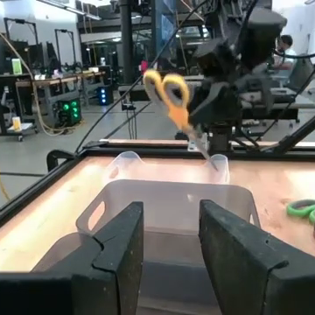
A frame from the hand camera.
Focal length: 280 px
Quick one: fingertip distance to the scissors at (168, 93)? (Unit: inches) 11.8
